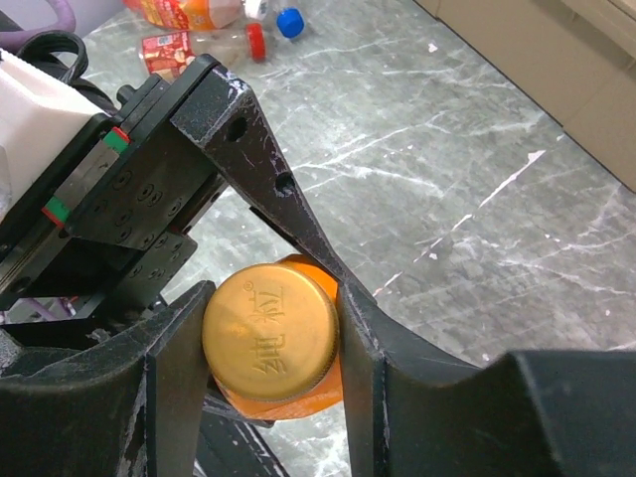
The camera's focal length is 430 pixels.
A straight line from the surface at x=393, y=157 to the surface at x=407, y=223 would be 8 centimeters long.
The surface at x=291, y=302 and the surface at x=12, y=42 are 14 centimeters apart.
Comparing the surface at x=12, y=42 and the surface at x=604, y=117, the more distant object is the surface at x=604, y=117.
Looking through the camera, the surface at x=393, y=157 is about 50 centimeters away.
In this image, the depth of the surface at x=99, y=81 is roughly 54 centimeters.
